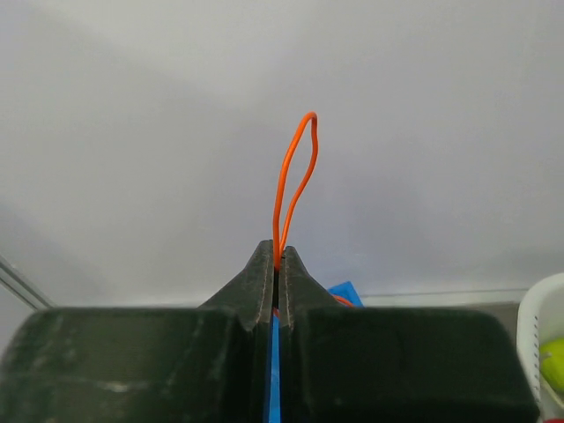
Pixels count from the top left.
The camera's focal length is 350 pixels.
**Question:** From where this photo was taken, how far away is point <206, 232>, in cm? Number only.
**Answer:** 58.9

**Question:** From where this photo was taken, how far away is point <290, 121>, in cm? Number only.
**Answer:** 43.9

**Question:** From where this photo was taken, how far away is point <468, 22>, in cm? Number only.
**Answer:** 34.4

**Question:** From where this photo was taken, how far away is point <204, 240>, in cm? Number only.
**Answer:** 60.3

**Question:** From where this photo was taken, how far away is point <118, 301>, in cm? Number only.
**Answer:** 77.4

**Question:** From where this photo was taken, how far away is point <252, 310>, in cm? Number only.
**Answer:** 7.8

